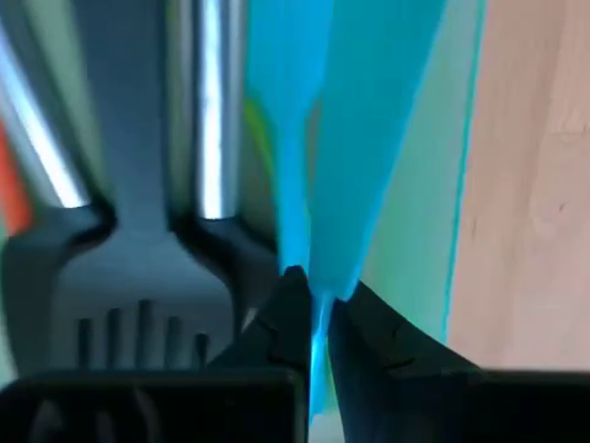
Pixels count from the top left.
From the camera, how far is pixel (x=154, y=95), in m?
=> roughly 0.121m
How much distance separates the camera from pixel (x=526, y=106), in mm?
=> roughly 150mm
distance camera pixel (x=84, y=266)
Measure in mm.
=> roughly 138mm
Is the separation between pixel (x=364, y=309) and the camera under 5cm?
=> no
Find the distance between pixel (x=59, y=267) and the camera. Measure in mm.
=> roughly 139mm
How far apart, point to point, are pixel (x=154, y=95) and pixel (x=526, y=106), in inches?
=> roughly 5.2in
